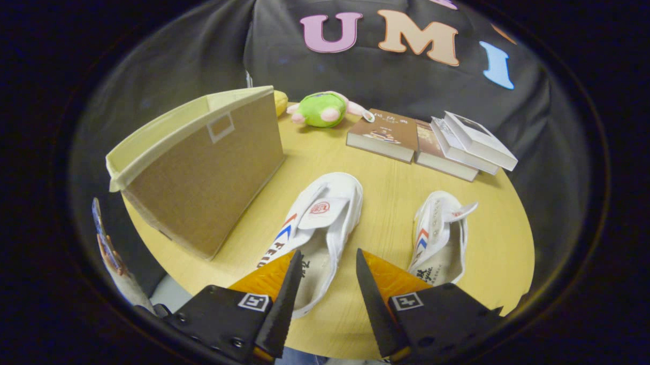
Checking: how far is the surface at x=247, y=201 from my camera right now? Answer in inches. Around 10 inches
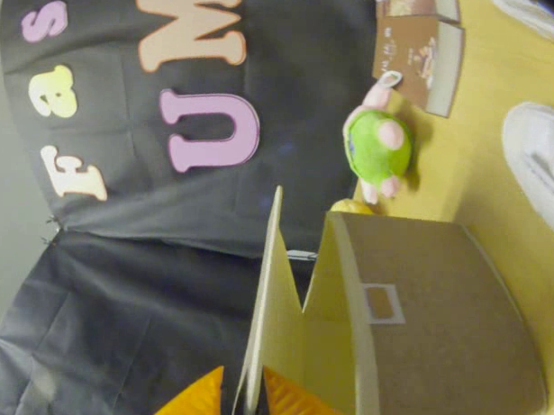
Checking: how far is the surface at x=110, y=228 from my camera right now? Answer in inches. Around 50 inches
